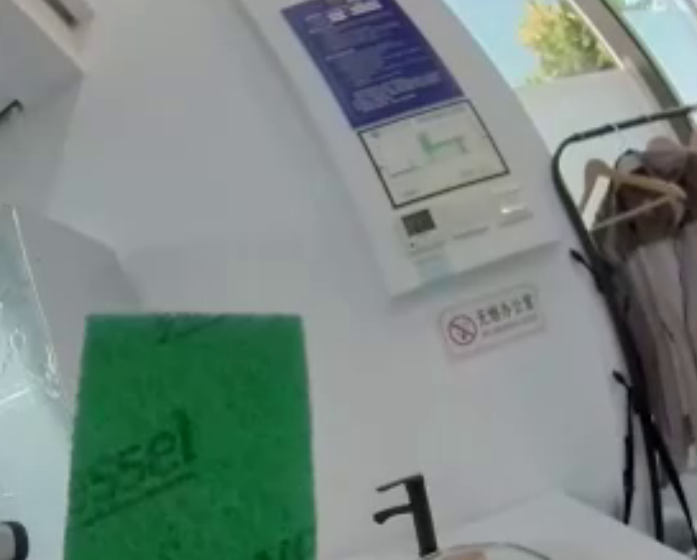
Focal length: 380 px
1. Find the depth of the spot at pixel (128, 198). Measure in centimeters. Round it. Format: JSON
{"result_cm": 97}
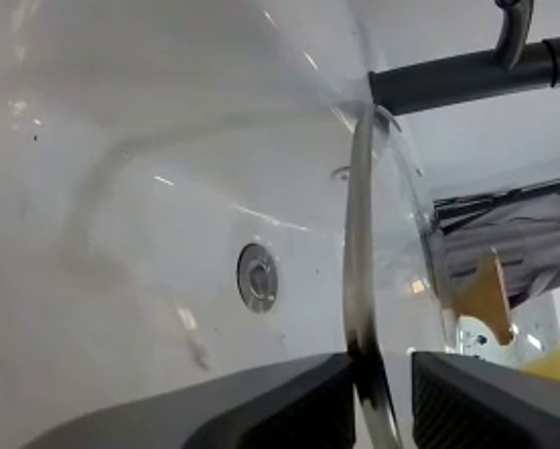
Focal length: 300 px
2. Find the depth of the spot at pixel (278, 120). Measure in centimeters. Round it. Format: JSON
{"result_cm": 17}
